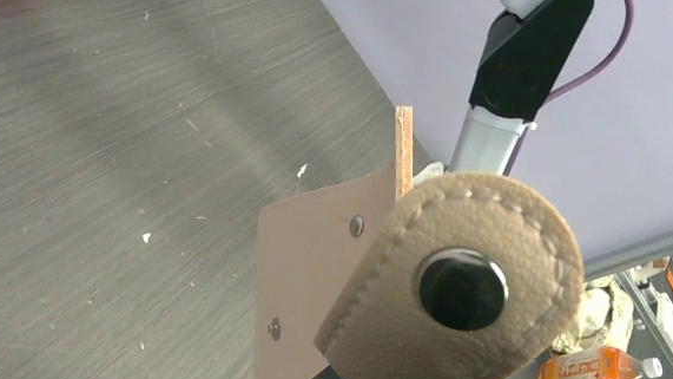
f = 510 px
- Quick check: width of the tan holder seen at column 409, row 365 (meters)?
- The true width of the tan holder seen at column 409, row 365 is 0.025 m.
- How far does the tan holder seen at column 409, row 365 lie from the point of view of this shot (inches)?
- The z-distance from the camera to the tan holder seen at column 409, row 365 is 2.7 in.
